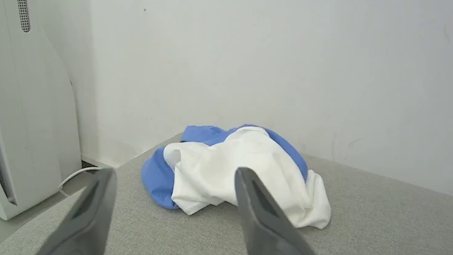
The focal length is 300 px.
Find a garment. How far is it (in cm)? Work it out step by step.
Position in the image: (189, 169)
Endpoints: (146, 161), (322, 181)
Size in pixels = √((322 - 146)² + (181 - 161)²) = 177 px
Actual size ≈ 21.3 cm
Distance = focal length · actual size / size in pixels = 300 · 21.3 / 177 = 36.1 cm
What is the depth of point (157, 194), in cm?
36.2
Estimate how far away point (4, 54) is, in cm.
70.9
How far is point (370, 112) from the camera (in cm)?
60.4
